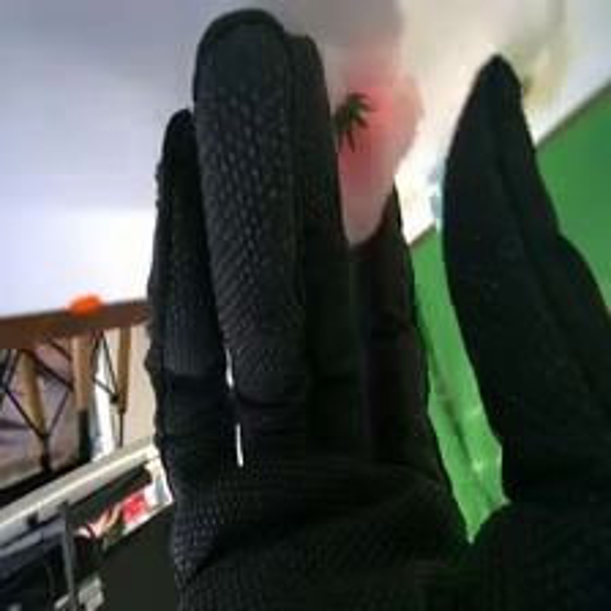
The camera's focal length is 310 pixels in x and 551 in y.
### Could you estimate how far point (x=75, y=489) is from the camera?
(A) 56.2 cm (B) 27.8 cm
(A)

### Could you estimate how far point (x=448, y=102) is from the camera?
(A) 48.7 cm (B) 82.9 cm (C) 28.6 cm (D) 16.8 cm
(D)

### Could you estimate how far point (x=484, y=478) is from the camera?
(A) 198.2 cm (B) 115.9 cm
(B)

### Could you estimate how far point (x=435, y=113) is from the camera?
(A) 10.0 cm (B) 3.4 cm (C) 5.9 cm (D) 17.0 cm
(D)

### Could you estimate how far point (x=47, y=323) is from the camera?
(A) 51.5 cm (B) 27.8 cm (C) 8.1 cm (D) 15.0 cm
(D)

